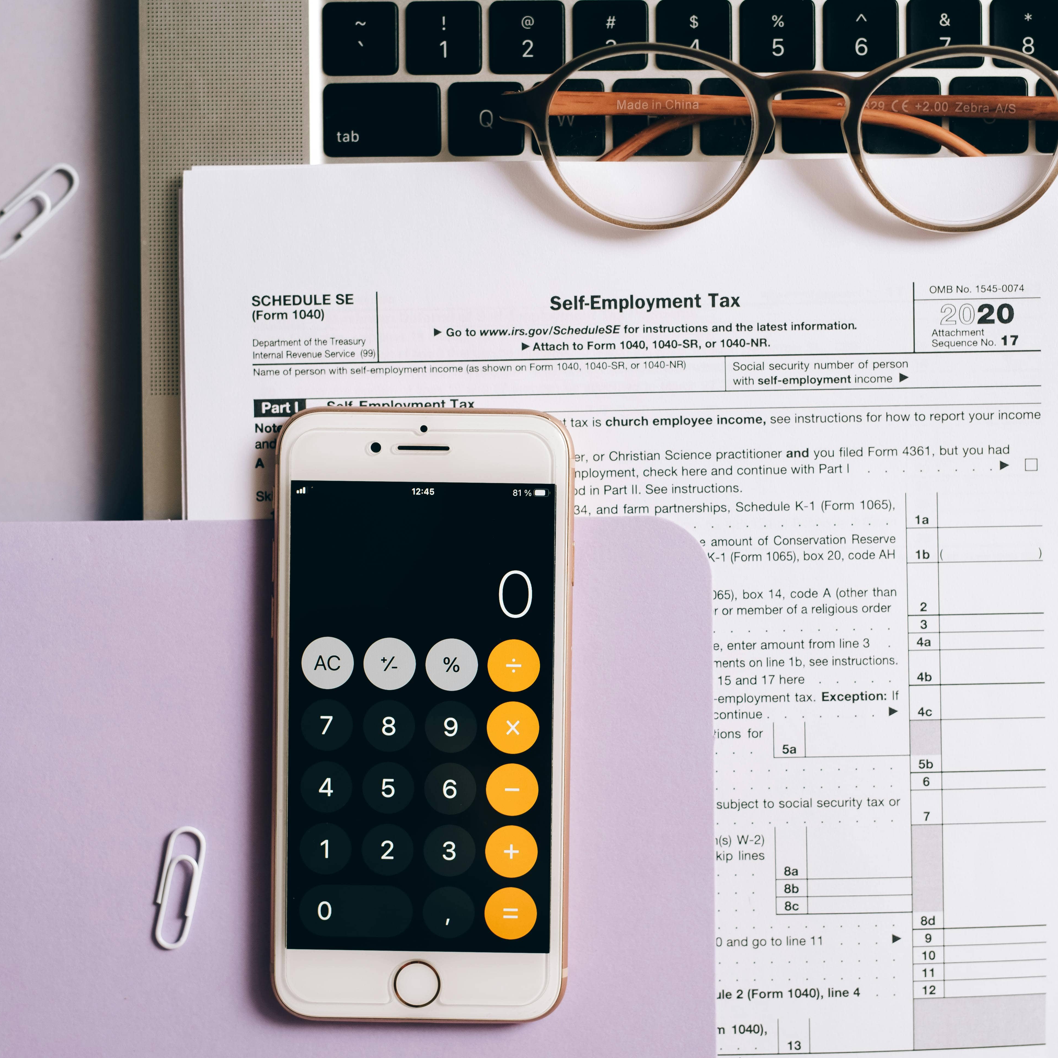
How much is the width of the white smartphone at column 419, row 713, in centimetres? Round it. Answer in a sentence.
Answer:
The estimated width of the white smartphone at column 419, row 713 is 6 cm.
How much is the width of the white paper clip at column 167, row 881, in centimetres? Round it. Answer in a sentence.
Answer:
The estimated width of the white paper clip at column 167, row 881 is 1 cm.
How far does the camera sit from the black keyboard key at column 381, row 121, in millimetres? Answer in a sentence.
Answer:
Relative to the camera, the black keyboard key at column 381, row 121 sits at a depth of 234 mm.
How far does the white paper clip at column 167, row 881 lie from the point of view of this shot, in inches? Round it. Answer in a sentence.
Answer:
The z-distance from the camera to the white paper clip at column 167, row 881 is 8 in.
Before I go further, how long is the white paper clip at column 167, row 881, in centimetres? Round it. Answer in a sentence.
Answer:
The real-world length of the white paper clip at column 167, row 881 comes to approximately 3 cm.
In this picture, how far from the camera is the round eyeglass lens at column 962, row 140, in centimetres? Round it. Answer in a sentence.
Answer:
Relative to the camera, the round eyeglass lens at column 962, row 140 sits at a depth of 23 cm.
